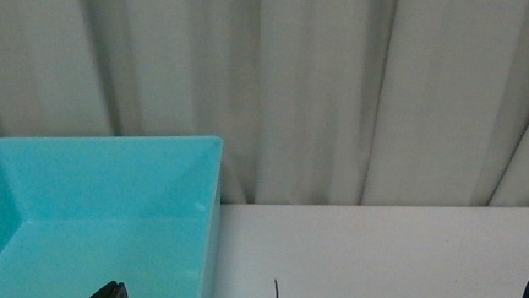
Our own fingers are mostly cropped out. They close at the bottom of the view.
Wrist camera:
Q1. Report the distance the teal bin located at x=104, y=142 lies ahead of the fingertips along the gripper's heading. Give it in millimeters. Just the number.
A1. 379

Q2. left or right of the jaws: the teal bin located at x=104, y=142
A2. left

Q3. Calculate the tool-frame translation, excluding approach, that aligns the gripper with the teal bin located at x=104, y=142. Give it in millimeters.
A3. left 183 and down 147

